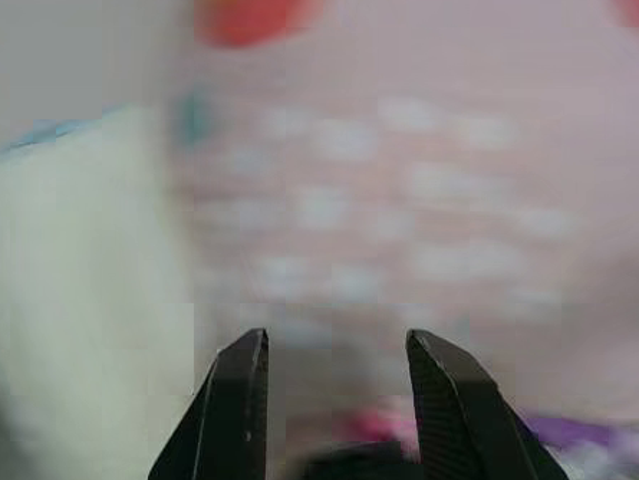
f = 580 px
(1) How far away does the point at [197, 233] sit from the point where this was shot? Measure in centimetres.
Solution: around 18.9cm
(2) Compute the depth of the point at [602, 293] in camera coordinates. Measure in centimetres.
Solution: around 17.7cm
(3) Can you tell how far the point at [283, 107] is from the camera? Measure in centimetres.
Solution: around 18.1cm
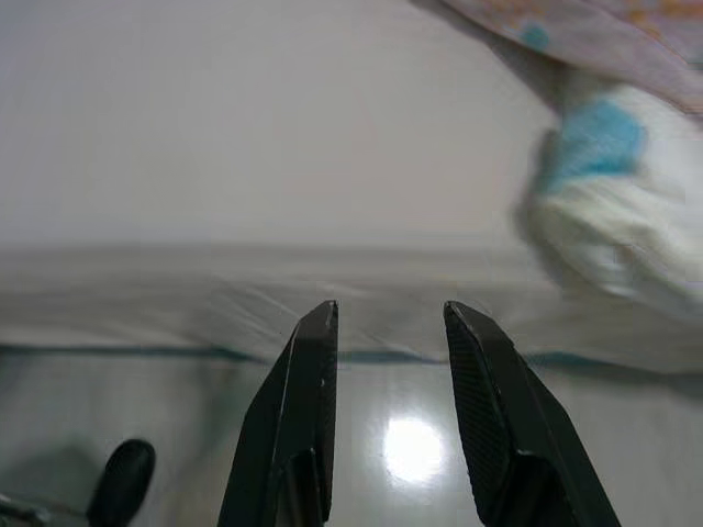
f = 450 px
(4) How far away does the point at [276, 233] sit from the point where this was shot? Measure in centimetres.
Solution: around 35.6cm
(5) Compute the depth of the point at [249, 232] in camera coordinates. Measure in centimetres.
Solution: around 35.7cm
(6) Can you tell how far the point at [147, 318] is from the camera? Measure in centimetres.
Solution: around 44.5cm
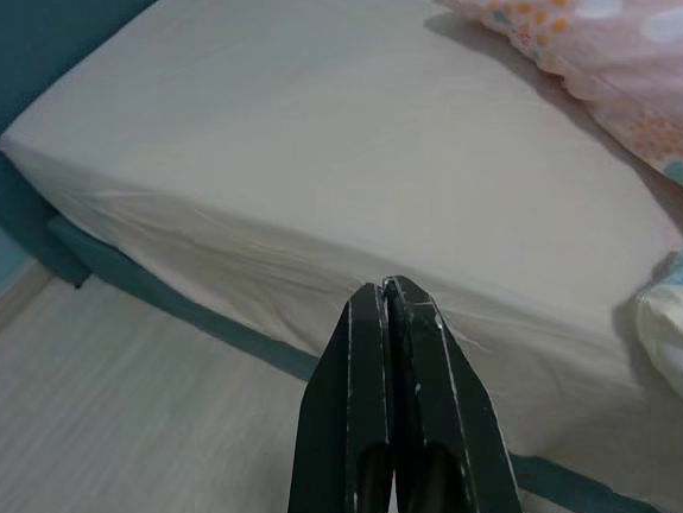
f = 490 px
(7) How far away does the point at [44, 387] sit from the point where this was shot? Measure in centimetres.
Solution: around 92.8cm
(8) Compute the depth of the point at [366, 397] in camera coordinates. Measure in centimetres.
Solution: around 7.1cm
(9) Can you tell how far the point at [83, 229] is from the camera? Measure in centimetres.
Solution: around 79.1cm
